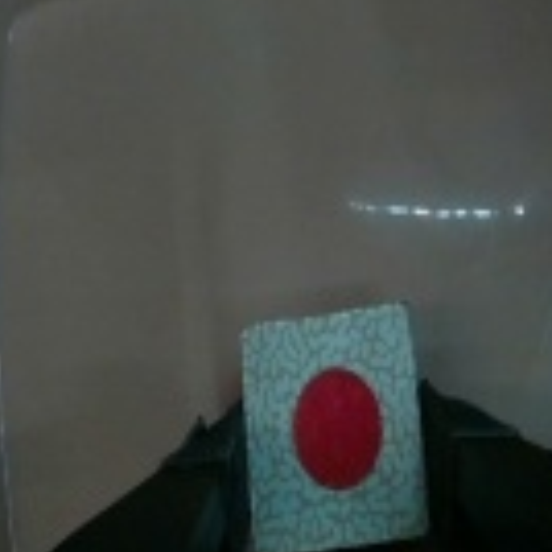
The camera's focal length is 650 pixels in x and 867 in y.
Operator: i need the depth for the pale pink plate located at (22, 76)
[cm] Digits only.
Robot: 19.5
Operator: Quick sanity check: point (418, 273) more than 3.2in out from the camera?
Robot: yep
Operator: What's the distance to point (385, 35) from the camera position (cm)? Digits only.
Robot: 18.4
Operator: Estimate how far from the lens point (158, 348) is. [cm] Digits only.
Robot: 16.7
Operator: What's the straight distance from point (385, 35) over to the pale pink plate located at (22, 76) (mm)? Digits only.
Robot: 105
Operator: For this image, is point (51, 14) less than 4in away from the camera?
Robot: nope
